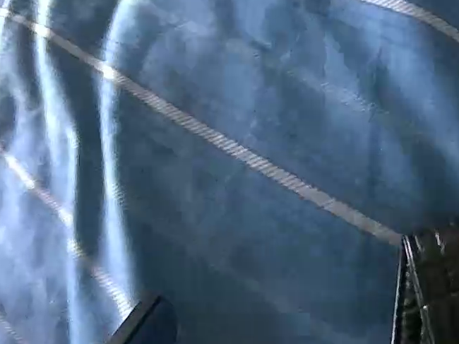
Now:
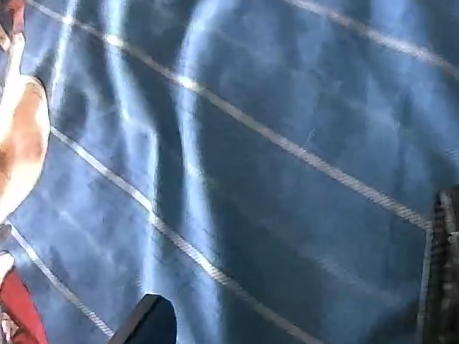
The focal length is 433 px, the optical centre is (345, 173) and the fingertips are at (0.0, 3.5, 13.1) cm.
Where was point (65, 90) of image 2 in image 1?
out of view
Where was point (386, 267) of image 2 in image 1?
[354, 306]
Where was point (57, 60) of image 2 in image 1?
out of view
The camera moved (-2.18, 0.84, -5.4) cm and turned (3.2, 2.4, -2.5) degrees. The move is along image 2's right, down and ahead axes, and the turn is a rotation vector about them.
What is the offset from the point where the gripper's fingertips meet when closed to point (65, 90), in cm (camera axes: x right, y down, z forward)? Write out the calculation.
Same point in image 1: out of view, so can't triangulate
Estimated depth ≈ 23.0 cm
Right of the camera ≈ -17.9 cm
Down from the camera ≈ -5.3 cm
From the fingertips = (right, down, depth) - fingertips = (-17.9, -5.3, 23.0) - (0.0, 3.5, 13.1) = (-17.9, -8.8, 9.9) cm
Between the fingers? no
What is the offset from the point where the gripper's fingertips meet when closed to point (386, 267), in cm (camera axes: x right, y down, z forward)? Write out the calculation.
Same point in image 1: (354, 306)
Lens distortion: small
Without the rotation = (354, 306) rotated by (-3.2, -2.4, 2.5) degrees = (329, 333)
Shift in y = 333 - 267 = 66 px
Pixels from centre = 333 - 173 = 160 px
Depth = (focal length · move down - pixels from centre · move ahead) / shift = (433 · 0.84 - 160 · (-5.4)) / 66 = (363.72 - (-864)) / 66 = 1227.72 / 66 = 18.6 cm
Right of the camera = (x - centre x) · depth / focal length = (386 - 345) · 18.6 / 433 = 1.8 cm
Down from the camera = (y - centre y) · depth / focal length = (267 - 173) · 18.6 / 433 = 4.0 cm
From the fingertips = (right, down, depth) - fingertips = (1.8, 4.0, 18.6) - (0.0, 3.5, 13.1) = (1.8, 0.5, 5.5) cm
Between the fingers? no
